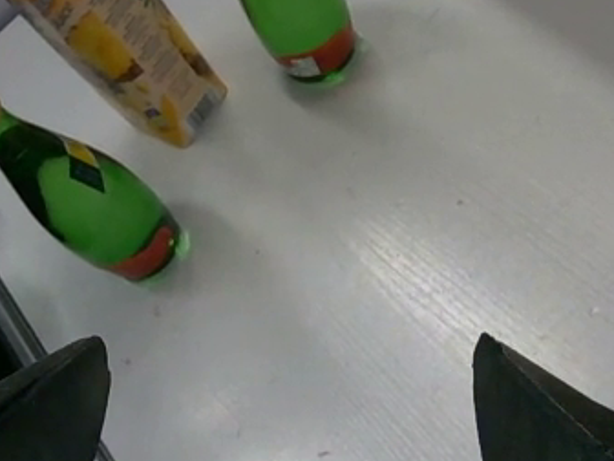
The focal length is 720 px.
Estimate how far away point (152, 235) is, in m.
0.497
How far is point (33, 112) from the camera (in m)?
0.651
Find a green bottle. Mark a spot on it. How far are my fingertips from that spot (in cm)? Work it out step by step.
Where the fingertips would meet: at (286, 355), depth ≈ 14.9 cm
Green bottle: at (75, 191), depth ≈ 44.0 cm
Forward = object depth - fingertip depth = 44.0 - 14.9 = 29.1 cm
Right of the fingertips ≈ -14.0 cm
Down from the fingertips ≈ -6.4 cm
Distance = √(forward² + right² + down²) = √(29.1² + (-14.0)² + (-6.4)²) = 32.9 cm
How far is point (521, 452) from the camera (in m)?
0.112
